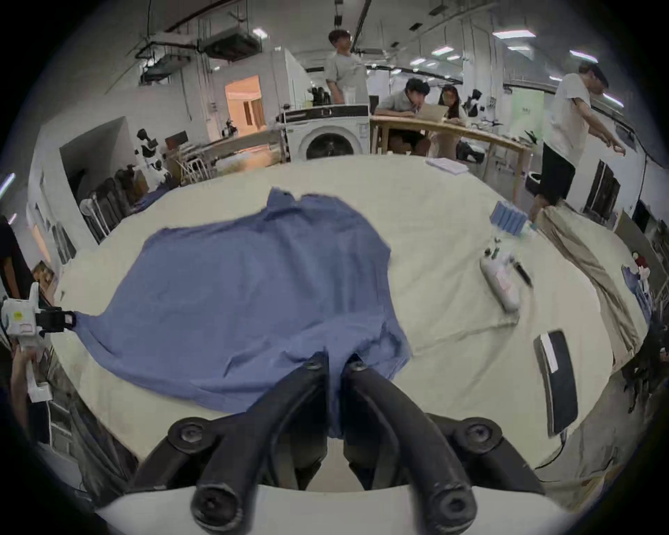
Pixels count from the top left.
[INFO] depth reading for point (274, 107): 4349 mm.
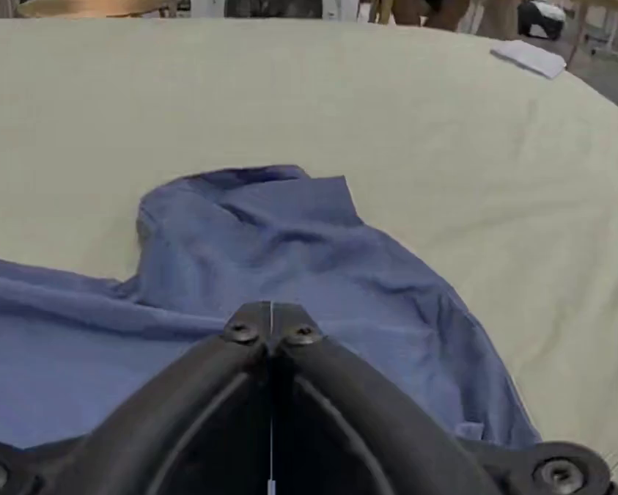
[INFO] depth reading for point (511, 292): 306 mm.
